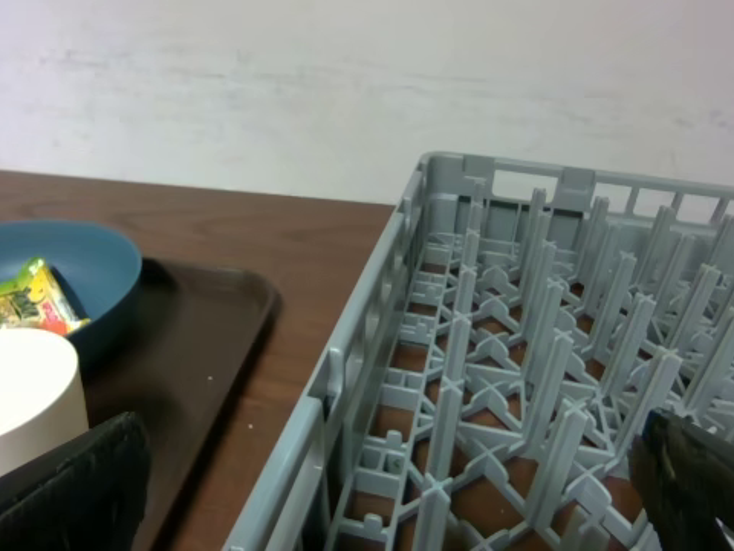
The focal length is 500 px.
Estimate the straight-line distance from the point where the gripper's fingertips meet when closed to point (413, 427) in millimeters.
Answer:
209

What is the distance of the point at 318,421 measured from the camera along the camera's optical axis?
0.196 m

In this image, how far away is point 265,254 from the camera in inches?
19.55

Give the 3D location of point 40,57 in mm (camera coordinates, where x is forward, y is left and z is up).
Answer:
(578, 375, 251)

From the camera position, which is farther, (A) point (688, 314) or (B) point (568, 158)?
(B) point (568, 158)

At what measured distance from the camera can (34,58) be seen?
579 millimetres

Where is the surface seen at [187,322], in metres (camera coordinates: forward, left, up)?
(0.396, 0.141, -0.037)

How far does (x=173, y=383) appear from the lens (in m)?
0.337

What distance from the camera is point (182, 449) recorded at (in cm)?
29.3

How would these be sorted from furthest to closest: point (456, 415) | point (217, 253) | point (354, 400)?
point (217, 253)
point (354, 400)
point (456, 415)

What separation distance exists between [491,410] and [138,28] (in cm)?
53.7

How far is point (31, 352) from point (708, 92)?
61.9cm

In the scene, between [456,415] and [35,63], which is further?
[35,63]

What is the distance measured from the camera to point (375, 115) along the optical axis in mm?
555

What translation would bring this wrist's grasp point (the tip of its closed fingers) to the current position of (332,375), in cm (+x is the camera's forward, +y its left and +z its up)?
(13.1, 1.8, -1.1)

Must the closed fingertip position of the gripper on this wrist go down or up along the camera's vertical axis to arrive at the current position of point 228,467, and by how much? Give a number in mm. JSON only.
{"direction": "down", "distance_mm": 75}

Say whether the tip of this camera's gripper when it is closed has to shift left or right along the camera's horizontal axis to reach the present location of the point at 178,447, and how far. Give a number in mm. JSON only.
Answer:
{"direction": "left", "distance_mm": 113}

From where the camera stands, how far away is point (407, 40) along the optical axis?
1.682 ft

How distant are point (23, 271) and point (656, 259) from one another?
541mm

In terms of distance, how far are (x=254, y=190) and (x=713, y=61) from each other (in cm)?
52.0

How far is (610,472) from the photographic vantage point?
0.277 metres

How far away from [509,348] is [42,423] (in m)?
0.293

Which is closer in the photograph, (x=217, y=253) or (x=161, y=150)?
(x=217, y=253)

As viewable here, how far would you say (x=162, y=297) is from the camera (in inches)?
16.67

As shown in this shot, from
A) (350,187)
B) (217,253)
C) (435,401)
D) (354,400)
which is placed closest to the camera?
(354,400)

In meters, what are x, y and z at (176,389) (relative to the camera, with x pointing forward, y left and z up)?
(0.333, 0.126, -0.076)

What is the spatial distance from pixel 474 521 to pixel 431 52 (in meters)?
0.444
